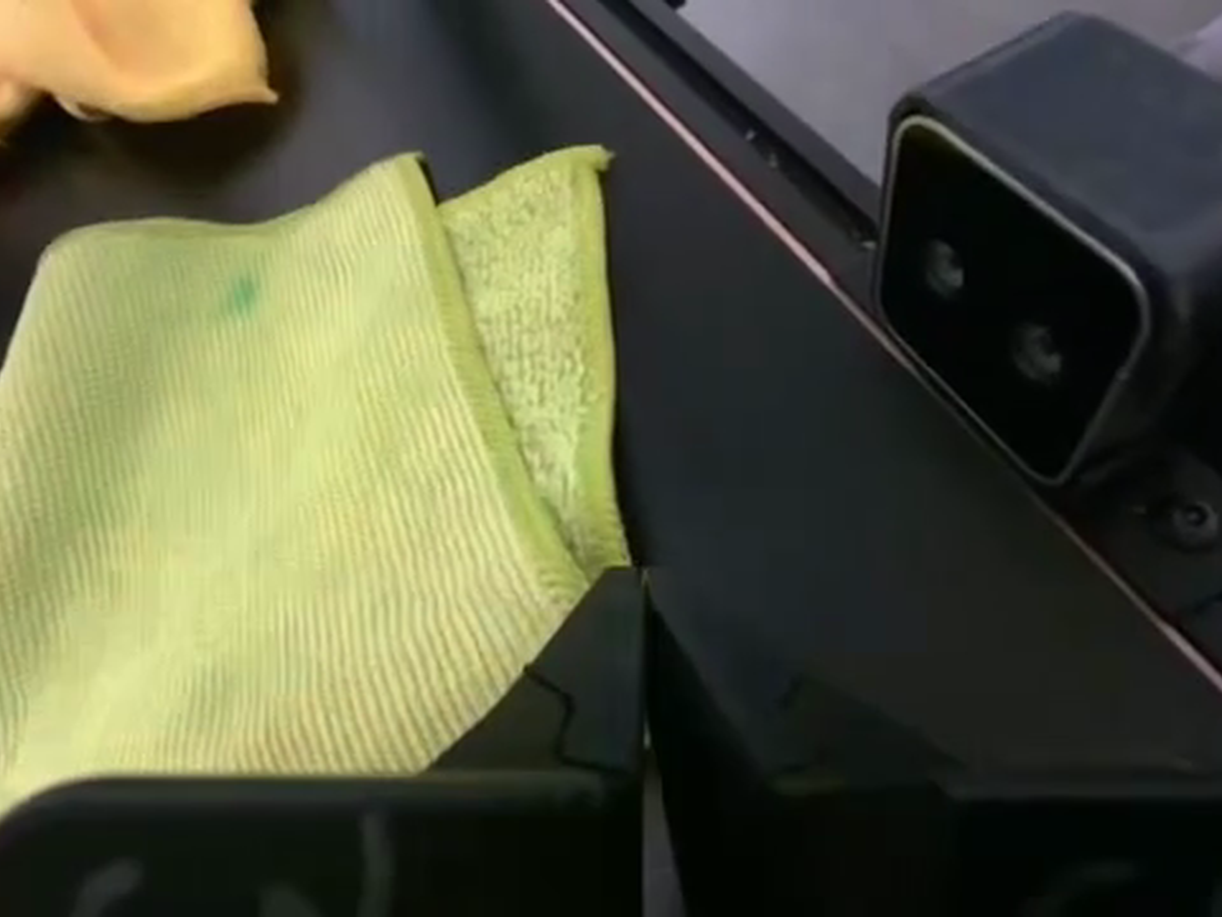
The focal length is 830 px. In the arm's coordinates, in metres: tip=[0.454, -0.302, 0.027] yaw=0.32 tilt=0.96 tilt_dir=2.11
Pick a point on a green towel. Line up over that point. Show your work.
Green towel: at (217, 551)
Spot straight below the gripper: (671, 658)
Error right in the picture: about -0.089 m
Error up in the picture: about 0.031 m
Picture right, in the arm's axes = (cos(yaw), sin(yaw)) = (cos(0.32), sin(0.32)) = (0.949, 0.315)
Picture up, in the arm's axes = (-sin(yaw), cos(yaw)) = (-0.315, 0.949)
Move = error right * picture right + error up * picture up = -0.089 * (0.949, 0.315) + 0.031 * (-0.315, 0.949) = (-0.094, 0.001) m
New position = tip + move = (0.454, -0.302) + (-0.094, 0.001) = (0.360, -0.301) m
Distance to move = sqrt((-0.094)^2 + 0.001^2) = 0.094 m
Lined up already (within 0.02 m)? 0.094 >= 0.02, so no
